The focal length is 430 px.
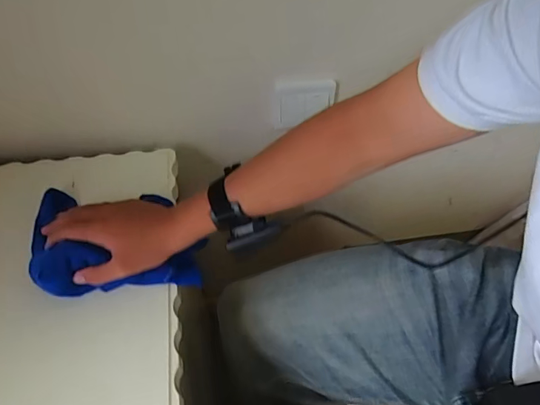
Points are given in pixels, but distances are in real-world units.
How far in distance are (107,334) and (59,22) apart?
468mm

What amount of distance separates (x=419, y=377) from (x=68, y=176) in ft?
1.65

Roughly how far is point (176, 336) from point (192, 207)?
0.464 ft

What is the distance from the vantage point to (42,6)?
15.02 inches

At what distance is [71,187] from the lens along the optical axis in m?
0.57

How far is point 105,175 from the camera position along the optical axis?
1.915 feet

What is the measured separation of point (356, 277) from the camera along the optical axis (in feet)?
1.71

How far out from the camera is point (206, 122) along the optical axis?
595 mm

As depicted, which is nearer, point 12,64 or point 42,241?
point 12,64

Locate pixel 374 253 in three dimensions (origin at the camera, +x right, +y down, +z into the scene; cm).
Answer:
(13.3, 6.5, 53.8)

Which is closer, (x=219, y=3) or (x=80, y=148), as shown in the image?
(x=219, y=3)

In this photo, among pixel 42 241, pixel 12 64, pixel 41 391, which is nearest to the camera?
pixel 12 64

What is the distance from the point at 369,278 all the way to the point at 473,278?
4.62 inches

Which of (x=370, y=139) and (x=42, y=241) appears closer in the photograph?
(x=370, y=139)

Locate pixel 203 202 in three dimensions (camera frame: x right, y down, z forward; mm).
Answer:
(-74, 0, 485)

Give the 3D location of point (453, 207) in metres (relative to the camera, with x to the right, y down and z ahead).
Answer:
(0.389, 0.010, 0.890)

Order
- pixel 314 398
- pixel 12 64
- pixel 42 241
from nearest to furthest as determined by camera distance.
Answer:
pixel 12 64 → pixel 42 241 → pixel 314 398

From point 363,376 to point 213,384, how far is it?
1.778 feet

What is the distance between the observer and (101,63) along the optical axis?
0.47 meters

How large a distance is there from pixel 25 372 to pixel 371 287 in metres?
0.50

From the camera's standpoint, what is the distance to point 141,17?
1.313ft

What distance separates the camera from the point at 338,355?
507mm

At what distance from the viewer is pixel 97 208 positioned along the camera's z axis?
502mm
